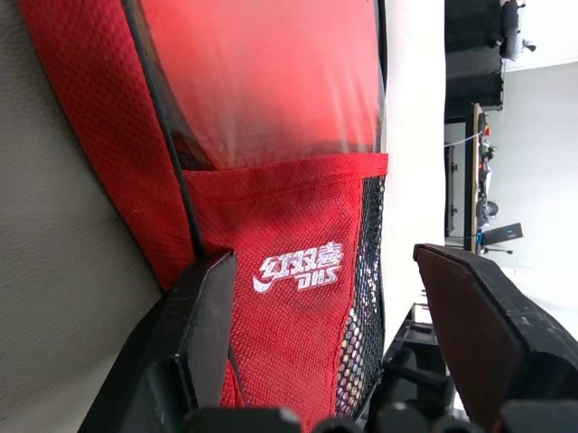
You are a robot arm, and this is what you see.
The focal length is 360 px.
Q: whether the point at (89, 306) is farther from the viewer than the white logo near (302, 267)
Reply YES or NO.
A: NO.
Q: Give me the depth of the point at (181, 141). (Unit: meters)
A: 0.089 m.
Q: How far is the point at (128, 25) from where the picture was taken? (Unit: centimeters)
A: 7.1 cm.
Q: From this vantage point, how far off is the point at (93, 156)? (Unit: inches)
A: 3.2 in.
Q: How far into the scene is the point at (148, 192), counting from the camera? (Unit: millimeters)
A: 86 mm.
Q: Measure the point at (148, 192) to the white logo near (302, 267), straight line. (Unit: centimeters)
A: 6.1 cm.
